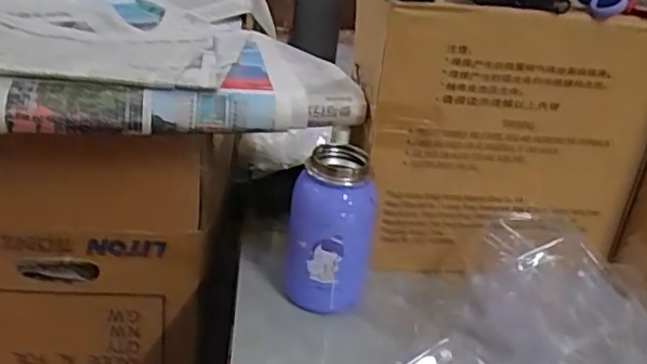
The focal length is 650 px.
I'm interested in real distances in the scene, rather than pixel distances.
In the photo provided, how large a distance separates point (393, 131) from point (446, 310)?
0.594 feet

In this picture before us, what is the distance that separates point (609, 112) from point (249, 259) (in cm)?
38.5

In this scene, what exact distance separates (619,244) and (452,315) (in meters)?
0.211

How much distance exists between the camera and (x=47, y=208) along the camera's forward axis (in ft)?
2.275

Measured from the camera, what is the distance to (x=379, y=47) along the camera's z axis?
60.7cm

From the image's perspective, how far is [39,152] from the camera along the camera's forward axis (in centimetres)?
66.8

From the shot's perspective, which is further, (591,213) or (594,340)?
(591,213)

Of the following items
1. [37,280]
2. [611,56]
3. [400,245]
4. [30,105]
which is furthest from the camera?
[37,280]

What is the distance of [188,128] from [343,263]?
0.182 m

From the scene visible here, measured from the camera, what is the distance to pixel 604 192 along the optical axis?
672mm

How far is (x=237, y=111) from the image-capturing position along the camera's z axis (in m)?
0.583

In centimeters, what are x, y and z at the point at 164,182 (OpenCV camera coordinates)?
(-16.6, 0.1, 68.2)

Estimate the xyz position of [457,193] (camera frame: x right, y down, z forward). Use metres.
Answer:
(0.133, 0.011, 0.646)

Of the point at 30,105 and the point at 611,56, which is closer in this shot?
the point at 30,105

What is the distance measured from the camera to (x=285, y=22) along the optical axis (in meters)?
1.096

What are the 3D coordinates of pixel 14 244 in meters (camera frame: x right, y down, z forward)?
(-0.335, 0.067, 0.706)

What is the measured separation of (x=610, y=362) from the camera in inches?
21.32

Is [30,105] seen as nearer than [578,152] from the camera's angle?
Yes

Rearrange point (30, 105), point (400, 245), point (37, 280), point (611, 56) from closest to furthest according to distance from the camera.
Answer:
1. point (30, 105)
2. point (611, 56)
3. point (400, 245)
4. point (37, 280)

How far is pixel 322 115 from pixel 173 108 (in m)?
0.136

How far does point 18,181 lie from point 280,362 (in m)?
0.353

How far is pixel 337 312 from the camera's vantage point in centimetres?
60.1

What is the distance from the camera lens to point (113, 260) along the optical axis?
73.1 cm
